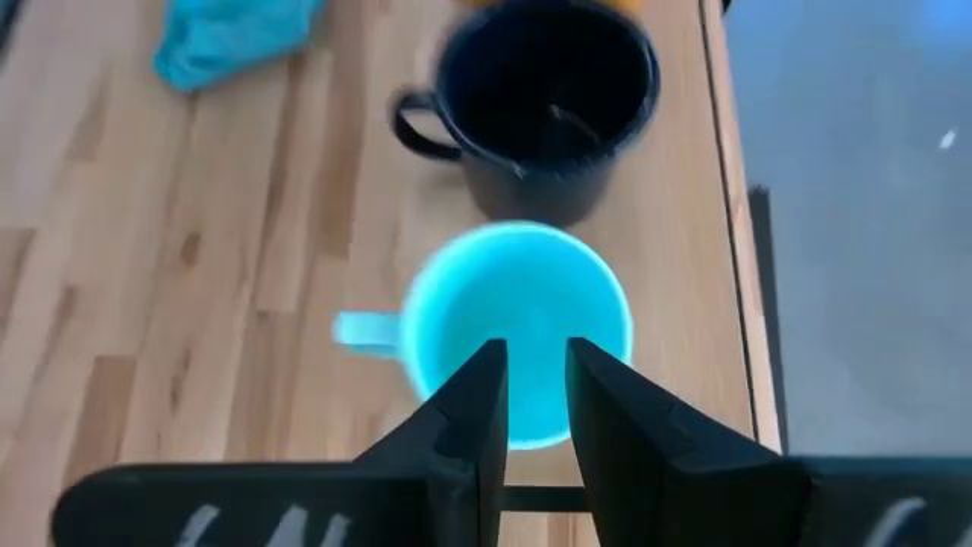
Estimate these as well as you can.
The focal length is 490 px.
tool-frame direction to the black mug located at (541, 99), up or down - up
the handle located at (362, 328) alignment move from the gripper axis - left by 0.065 m; down by 0.036 m
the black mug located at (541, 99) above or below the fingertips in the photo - above
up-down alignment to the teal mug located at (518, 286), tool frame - down by 0.025 m
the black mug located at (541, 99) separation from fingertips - 0.231 m
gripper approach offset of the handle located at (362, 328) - 0.086 m
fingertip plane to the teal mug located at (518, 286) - 0.104 m
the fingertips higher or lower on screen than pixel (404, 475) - higher
